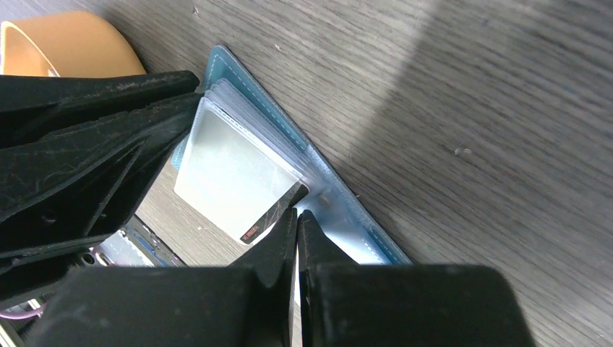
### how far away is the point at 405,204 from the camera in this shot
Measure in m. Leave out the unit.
0.116

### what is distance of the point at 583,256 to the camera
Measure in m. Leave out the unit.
0.087

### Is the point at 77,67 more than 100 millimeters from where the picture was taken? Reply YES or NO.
YES.

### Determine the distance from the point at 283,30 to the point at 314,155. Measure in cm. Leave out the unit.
4.8

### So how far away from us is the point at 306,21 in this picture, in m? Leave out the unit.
0.101

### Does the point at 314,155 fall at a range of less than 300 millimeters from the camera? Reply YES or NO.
YES.

